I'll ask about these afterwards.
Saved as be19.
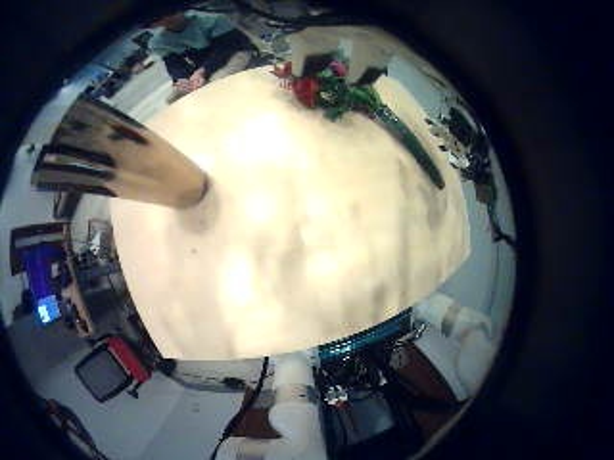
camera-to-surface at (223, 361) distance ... 1.106 metres.
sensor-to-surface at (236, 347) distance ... 0.313 metres.
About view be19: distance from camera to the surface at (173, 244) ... 0.300 metres.
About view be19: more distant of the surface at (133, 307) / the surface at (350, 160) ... The surface at (133, 307).
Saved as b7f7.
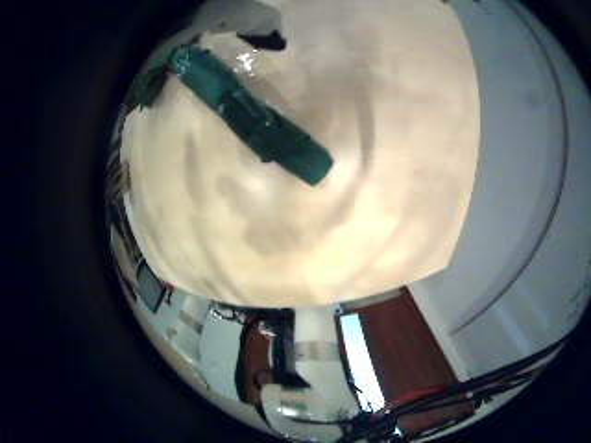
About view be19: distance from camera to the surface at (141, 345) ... 1.025 metres.
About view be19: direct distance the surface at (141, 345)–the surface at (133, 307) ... 0.417 metres.
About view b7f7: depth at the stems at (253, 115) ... 0.083 metres.
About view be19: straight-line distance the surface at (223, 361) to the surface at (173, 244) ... 1.286 metres.
